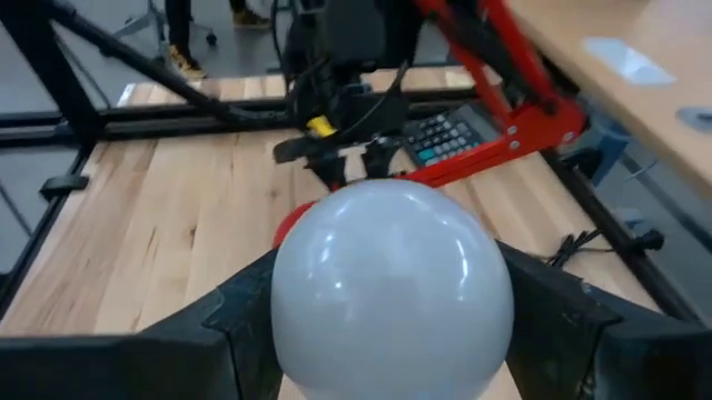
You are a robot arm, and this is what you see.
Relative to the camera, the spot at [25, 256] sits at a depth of 44.6 cm.
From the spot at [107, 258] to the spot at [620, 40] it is 102.2 cm.
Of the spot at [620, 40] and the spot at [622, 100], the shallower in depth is the spot at [622, 100].
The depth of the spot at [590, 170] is 56.0 cm.
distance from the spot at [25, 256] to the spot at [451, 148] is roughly 59.8 cm
